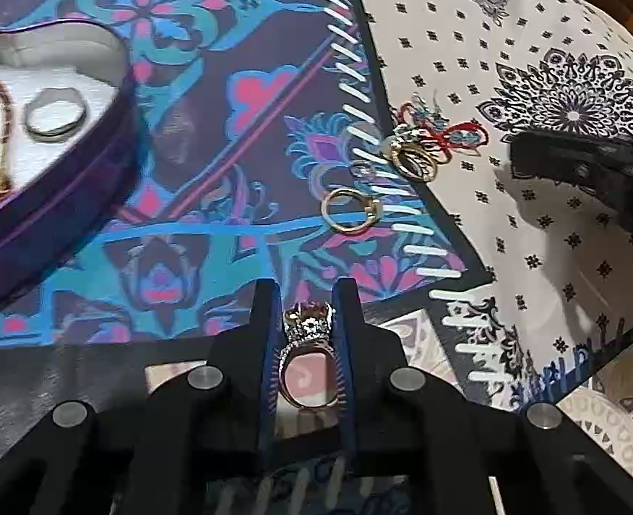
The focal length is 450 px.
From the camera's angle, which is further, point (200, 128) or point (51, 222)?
point (200, 128)

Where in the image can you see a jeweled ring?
(306, 352)

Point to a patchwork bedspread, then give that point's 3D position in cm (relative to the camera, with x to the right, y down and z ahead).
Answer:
(234, 121), at (-3.1, -5.1, 16.0)

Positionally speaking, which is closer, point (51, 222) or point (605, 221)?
point (51, 222)

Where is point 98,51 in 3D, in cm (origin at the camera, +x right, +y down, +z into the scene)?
(-7.2, -6.5, 12.1)

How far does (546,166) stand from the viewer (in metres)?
0.157

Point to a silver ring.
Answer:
[55, 117]

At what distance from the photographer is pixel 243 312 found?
0.427 ft

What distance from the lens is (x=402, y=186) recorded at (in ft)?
0.563

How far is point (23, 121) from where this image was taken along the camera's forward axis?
108 millimetres

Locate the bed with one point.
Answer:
(560, 64)

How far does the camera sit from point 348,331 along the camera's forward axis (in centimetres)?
9.9

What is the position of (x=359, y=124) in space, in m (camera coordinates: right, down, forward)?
(0.018, -0.056, 0.181)

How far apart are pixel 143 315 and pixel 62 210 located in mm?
37

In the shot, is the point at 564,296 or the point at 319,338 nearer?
the point at 319,338

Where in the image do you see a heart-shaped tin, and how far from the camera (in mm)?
(18, 237), 96 mm

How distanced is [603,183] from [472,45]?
139 millimetres

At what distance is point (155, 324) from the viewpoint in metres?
0.118

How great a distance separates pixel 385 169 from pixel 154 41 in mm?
109

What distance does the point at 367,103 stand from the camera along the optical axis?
0.185 metres

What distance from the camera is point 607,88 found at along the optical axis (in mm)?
195

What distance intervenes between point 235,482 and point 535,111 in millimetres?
221
